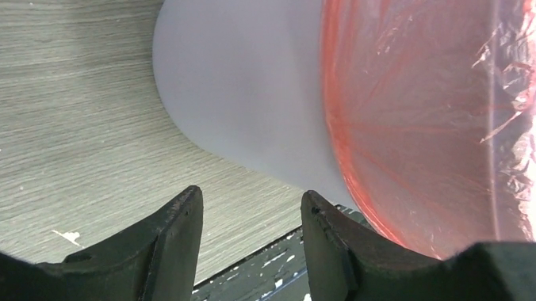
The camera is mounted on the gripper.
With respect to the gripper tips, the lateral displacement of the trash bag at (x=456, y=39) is 59 mm to the right.
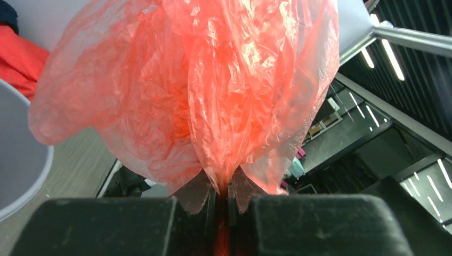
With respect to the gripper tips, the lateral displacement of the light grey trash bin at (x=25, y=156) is 287 mm to the left.
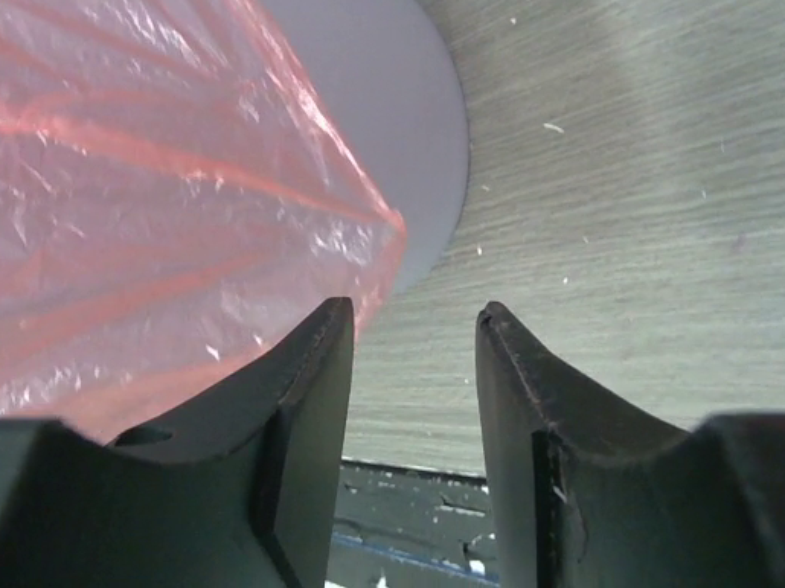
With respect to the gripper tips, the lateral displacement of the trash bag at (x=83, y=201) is 80 mm to the left.
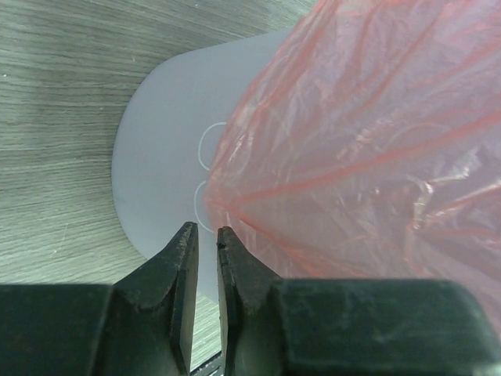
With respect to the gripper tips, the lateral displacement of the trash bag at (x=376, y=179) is 61 mm to the right.
